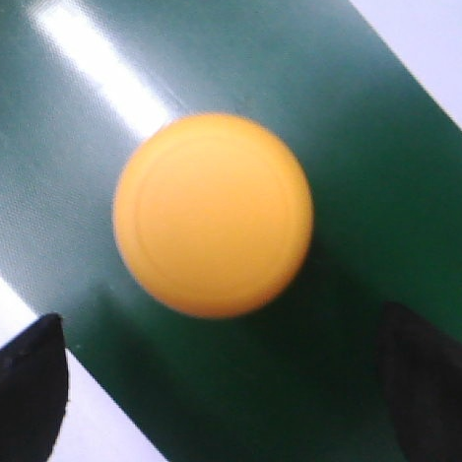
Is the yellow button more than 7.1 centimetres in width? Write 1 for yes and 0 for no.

0

